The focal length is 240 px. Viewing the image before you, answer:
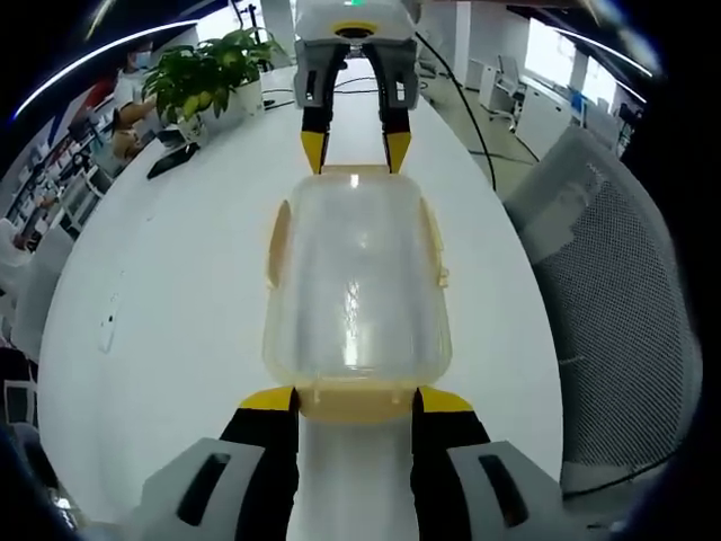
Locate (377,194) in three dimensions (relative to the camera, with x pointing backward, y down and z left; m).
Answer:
(-0.211, -0.079, -0.020)

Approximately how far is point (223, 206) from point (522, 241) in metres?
0.437

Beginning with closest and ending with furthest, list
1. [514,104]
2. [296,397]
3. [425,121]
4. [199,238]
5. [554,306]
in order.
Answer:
1. [296,397]
2. [554,306]
3. [199,238]
4. [425,121]
5. [514,104]

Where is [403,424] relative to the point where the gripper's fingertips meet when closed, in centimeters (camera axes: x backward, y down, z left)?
(-3.4, 6.2, -3.9)

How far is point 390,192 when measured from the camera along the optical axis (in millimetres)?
211

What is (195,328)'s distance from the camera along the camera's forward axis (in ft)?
0.676

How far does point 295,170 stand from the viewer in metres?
0.330

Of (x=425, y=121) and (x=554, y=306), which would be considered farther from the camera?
(x=425, y=121)

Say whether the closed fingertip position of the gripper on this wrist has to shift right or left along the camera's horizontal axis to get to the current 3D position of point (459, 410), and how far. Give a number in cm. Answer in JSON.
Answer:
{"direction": "right", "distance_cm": 4.3}

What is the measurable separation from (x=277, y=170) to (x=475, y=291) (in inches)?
12.88

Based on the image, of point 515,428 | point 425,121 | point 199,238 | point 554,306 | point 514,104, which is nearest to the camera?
point 515,428

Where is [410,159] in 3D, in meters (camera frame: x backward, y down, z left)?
(-0.333, -0.187, -0.084)

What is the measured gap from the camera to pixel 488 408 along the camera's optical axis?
0.157m

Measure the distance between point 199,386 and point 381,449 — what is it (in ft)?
0.571

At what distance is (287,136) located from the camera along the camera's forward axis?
1.316 ft

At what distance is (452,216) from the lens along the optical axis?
0.265m

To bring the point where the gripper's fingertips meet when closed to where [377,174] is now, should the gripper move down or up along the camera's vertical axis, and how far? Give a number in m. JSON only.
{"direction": "up", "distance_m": 0.147}

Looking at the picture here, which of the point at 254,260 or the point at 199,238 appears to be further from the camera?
the point at 199,238

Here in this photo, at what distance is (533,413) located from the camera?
14.7 centimetres

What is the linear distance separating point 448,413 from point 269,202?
30.8 centimetres

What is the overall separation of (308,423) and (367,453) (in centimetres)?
5.3

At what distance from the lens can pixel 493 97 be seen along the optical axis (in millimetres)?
2040

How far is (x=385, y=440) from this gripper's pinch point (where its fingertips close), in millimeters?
83

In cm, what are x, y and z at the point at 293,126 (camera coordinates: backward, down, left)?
(-42.8, -33.1, 13.8)

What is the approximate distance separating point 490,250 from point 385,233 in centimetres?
13.3

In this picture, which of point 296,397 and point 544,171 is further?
point 544,171

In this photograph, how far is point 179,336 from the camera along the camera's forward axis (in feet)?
0.661
